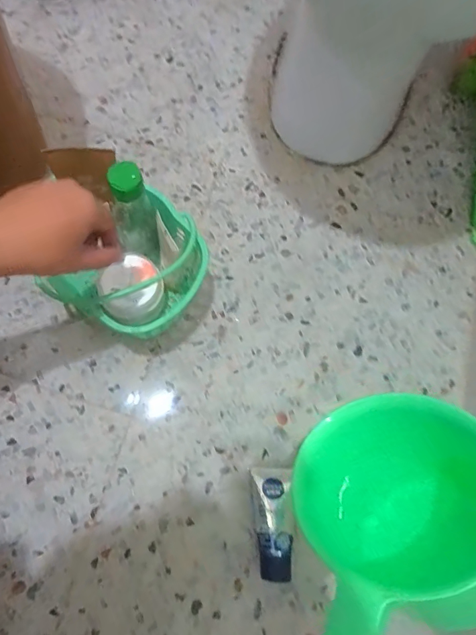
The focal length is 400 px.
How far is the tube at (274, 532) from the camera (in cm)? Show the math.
Edge pixels: (270, 467), (275, 582)
Real span ≈ 13.5 cm
Span in pixels = sqrt((275 - 270)^2 + (582 - 467)^2) = 115 px
Depth = focal length * real span / span in pixels = 400 * 13.5 / 115 = 47.0 cm
